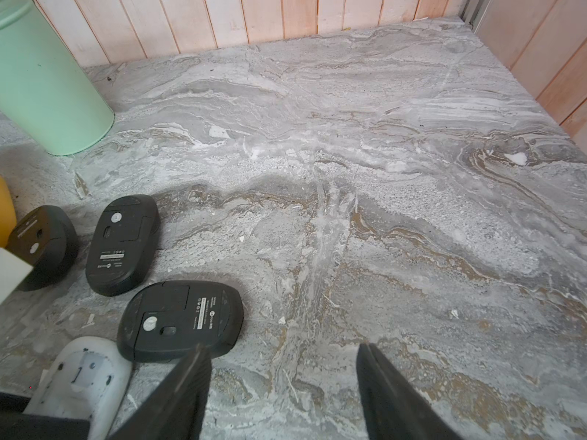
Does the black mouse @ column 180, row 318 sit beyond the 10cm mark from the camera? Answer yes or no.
Yes
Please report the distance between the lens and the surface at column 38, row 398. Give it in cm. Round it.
Approx. 18cm
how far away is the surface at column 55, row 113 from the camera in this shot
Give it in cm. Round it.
Approx. 30cm
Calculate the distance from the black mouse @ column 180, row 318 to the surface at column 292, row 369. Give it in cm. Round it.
Approx. 10cm
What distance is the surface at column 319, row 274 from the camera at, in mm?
Approx. 234mm
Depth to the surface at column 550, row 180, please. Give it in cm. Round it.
Approx. 27cm
